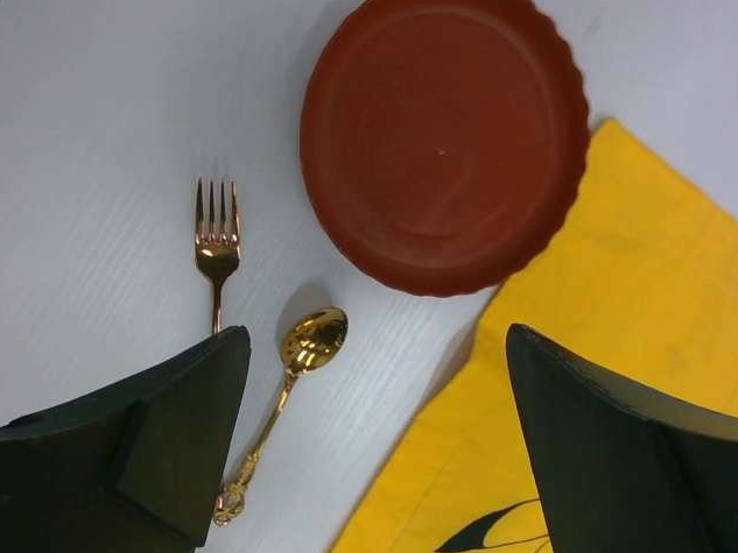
1. Please report the distance between the lens and point (568, 368). Measure in centimeters. Answer in JSON.
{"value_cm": 10.3}
2. More than 7 cm between the camera and point (161, 406)? Answer in JSON.
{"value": true}
3. Between the plate @ (443, 137) and point (568, 368), how far is it in centimeters? Answer in JSON.
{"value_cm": 19.3}
4. depth of the plate @ (443, 137)
Measure in centimeters. Answer in JSON.
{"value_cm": 26.6}
